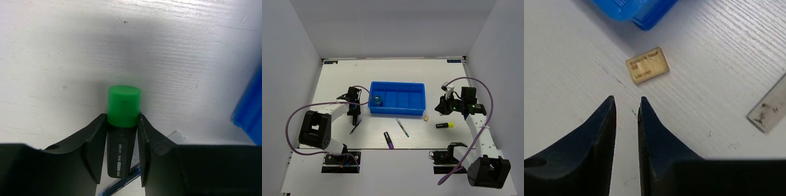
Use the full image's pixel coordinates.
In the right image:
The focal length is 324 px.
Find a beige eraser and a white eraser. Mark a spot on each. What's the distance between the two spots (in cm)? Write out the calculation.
Beige eraser: pixel (647, 66), depth ~ 27.8 cm
White eraser: pixel (779, 100), depth ~ 25.5 cm
Gap across the image ~ 10.7 cm
Depth gap = 27.8 - 25.5 = 2.3 cm
Total distance = sqrt(gap across the image**2 + depth gap**2) = sqrt(10.7**2 + 2.3**2) = 10.9 cm
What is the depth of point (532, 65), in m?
0.316
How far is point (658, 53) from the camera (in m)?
0.276
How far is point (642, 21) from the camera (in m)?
0.265
